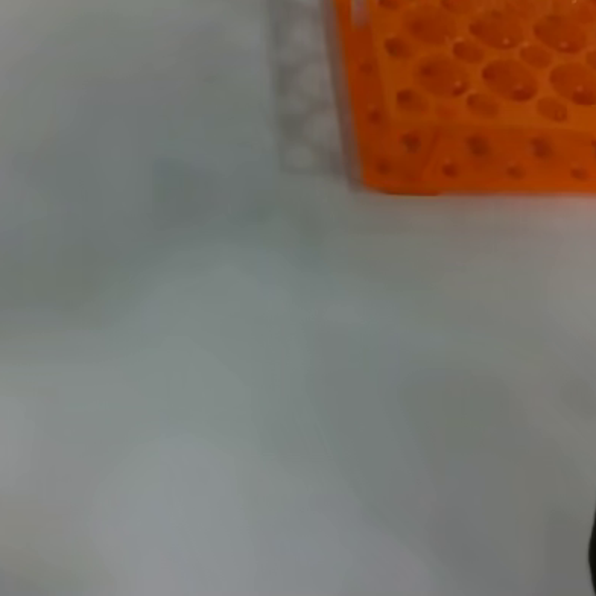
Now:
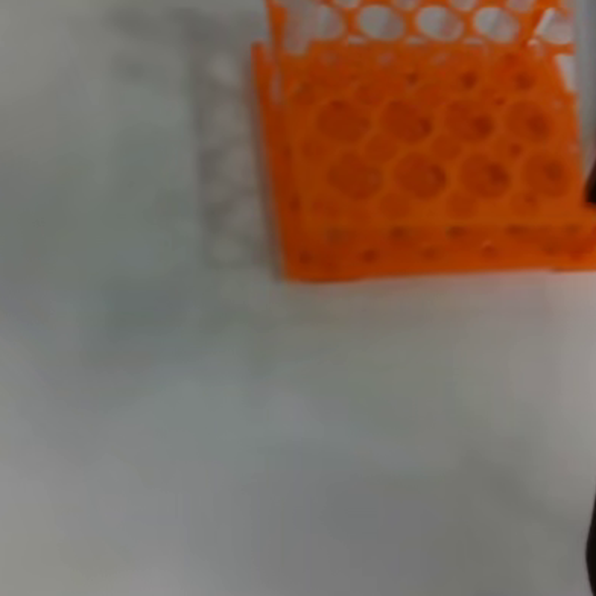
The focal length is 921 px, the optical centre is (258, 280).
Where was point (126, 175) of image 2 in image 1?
[200, 81]
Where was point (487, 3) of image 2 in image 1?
out of view
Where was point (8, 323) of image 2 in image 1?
[76, 210]
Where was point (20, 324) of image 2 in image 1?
[88, 212]
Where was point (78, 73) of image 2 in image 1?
out of view
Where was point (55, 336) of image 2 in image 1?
[123, 226]
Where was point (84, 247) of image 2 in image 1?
[155, 144]
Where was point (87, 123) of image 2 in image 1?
[161, 31]
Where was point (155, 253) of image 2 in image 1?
[228, 155]
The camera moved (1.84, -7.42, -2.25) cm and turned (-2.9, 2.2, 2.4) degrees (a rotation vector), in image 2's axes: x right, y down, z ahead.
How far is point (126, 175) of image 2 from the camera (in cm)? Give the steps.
In image 1: (200, 81)
Lens distortion: small
Without the rotation = (200, 81) rotated by (2.9, -2.2, -2.4) degrees = (154, 34)
Disparity in y = 34 - 175 = -141 px
Pixels from centre = 34 - 280 = -246 px
Depth = (focal length * move down - pixels from centre * move ahead) / disparity = (921 * (-7.42) - (-246) * (-2.25)) / (-141) = (-6833.82 - 553.5) / (-141) = -7387.32 / (-141) = 52.4 cm
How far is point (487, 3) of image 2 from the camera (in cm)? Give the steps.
In image 1: out of view, so can't triangulate
Depth by eye: about 56.1 cm
